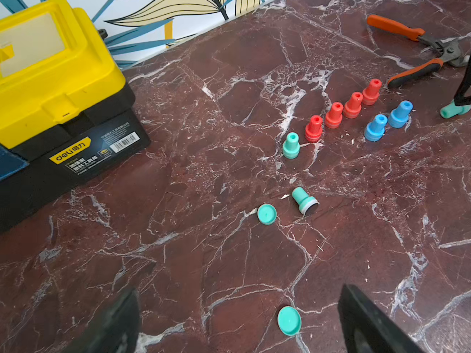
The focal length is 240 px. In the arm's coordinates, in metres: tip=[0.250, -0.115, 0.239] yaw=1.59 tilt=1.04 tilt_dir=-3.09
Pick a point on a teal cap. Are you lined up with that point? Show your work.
Teal cap: at (289, 317)
Spot straight below the gripper: (251, 314)
Error right in the image ≈ 0.045 m
Error up in the image ≈ -0.003 m
Image right, in the arm's axes = (cos(yaw), sin(yaw)) = (cos(1.59), sin(1.59)) = (-0.019, 1.000)
Image up, in the arm's axes = (-sin(yaw), cos(yaw)) = (-1.000, -0.019)
Move = error right × image right + error up × image up = 0.045 × (-0.019, 1.000) + (-0.003) × (-1.000, -0.019) = (0.002, 0.045) m
Goal = tip + move = (0.250, -0.115) + (0.002, 0.045) = (0.252, -0.070) m
Length of the move = √(0.002² + 0.045²) = 0.045 m
Lined up (within 0.02 m)? 0.045 ≥ 0.02, so no
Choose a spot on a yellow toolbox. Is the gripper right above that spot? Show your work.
Yellow toolbox: at (15, 119)
Spot straight below the gripper: (251, 314)
Error right in the image ≈ -0.244 m
Error up in the image ≈ 0.163 m
Image right, in the arm's axes = (cos(yaw), sin(yaw)) = (cos(1.59), sin(1.59)) = (-0.019, 1.000)
Image up, in the arm's axes = (-sin(yaw), cos(yaw)) = (-1.000, -0.019)
Move = error right × image right + error up × image up = -0.244 × (-0.019, 1.000) + 0.163 × (-1.000, -0.019) = (-0.158, -0.247) m
Goal = tip + move = (0.250, -0.115) + (-0.158, -0.247) = (0.092, -0.362) m
Length of the move = √((-0.158)² + (-0.247)²) = 0.293 m
Lined up (within 0.02 m)? 0.293 ≥ 0.02, so no
